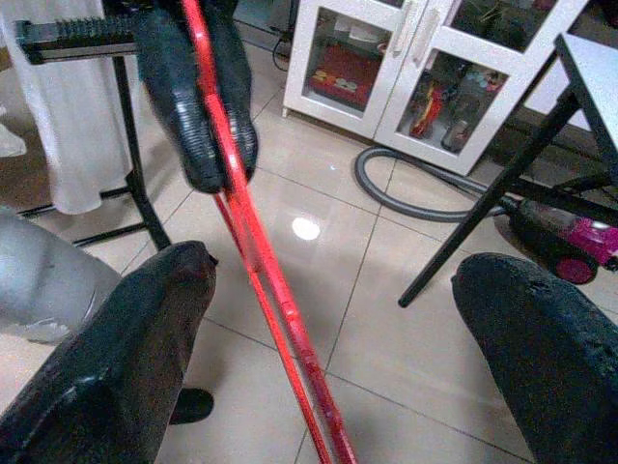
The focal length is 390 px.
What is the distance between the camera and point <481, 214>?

0.752 metres

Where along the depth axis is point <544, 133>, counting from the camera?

0.633 metres

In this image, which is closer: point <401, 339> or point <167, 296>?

point <167, 296>

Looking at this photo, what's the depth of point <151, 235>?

0.968 metres

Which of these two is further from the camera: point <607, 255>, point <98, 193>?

point <607, 255>

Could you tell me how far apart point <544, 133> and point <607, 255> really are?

0.648 metres

